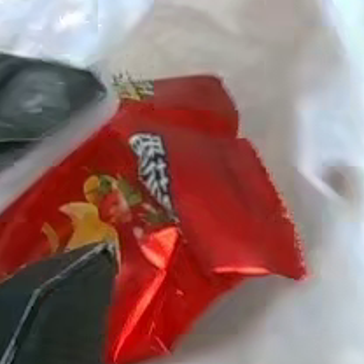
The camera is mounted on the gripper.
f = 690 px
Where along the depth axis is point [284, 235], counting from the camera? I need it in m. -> 0.178 m
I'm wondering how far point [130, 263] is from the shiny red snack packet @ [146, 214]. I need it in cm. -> 1.4 cm
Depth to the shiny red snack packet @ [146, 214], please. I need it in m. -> 0.176 m
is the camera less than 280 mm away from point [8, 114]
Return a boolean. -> true
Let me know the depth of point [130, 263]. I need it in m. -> 0.170 m
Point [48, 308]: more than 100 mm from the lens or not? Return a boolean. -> false
